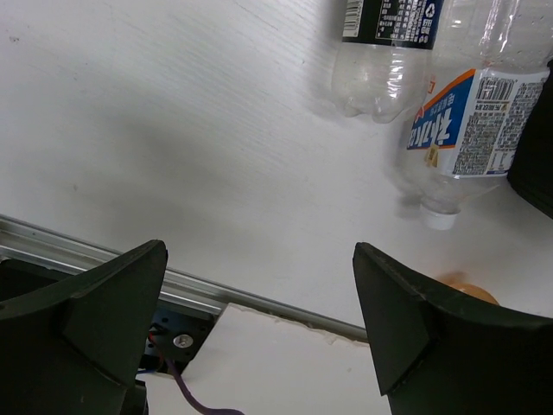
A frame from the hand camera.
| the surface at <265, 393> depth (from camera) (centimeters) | 42.9 |
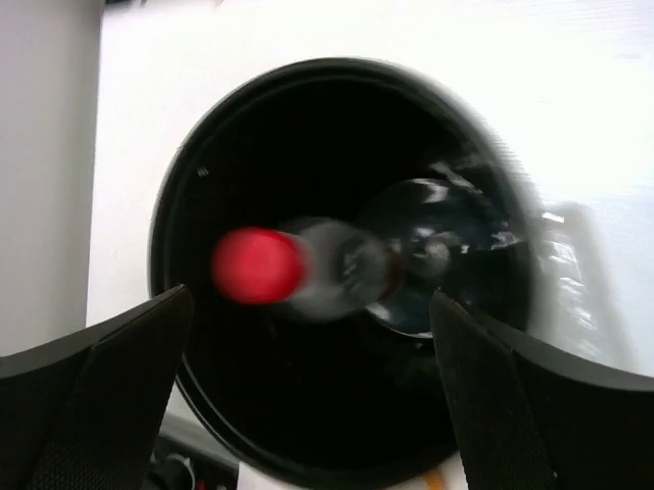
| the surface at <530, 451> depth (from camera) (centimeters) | 7.5 |
